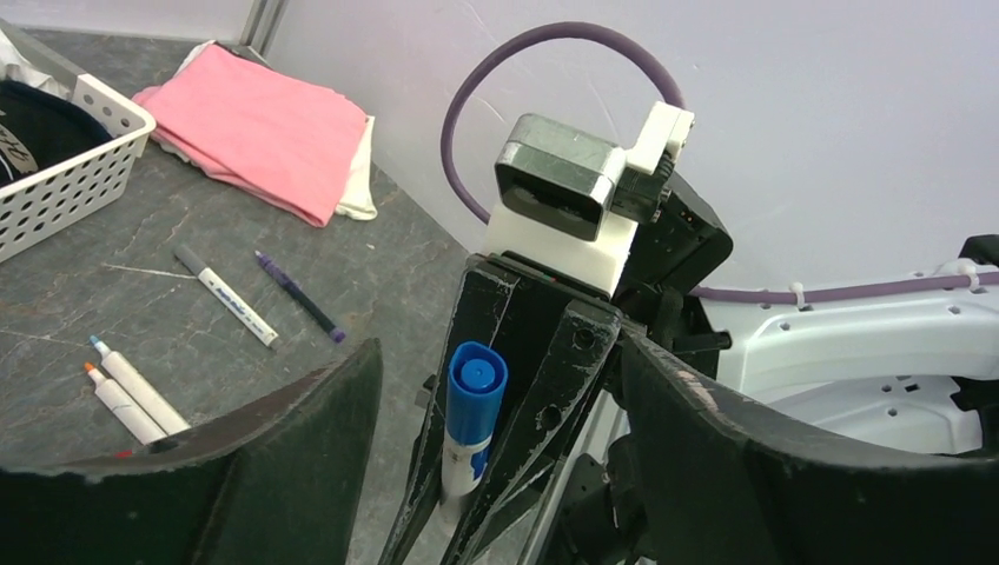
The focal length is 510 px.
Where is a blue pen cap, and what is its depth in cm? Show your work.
Location: (476, 370)
Endpoints: (447, 391), (502, 396)
Size in pixels = √((502 - 447)² + (396 - 391)²) = 55 px
Physical size ≈ 1.4 cm
Depth = focal length · physical size / size in pixels = 510 · 1.4 / 55 = 13.0 cm
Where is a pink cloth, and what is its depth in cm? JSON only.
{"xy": [265, 128], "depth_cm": 57.0}
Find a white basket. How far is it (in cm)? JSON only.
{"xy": [67, 191], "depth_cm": 35.7}
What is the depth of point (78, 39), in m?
0.536
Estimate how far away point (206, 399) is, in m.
0.371
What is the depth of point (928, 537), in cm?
4.4
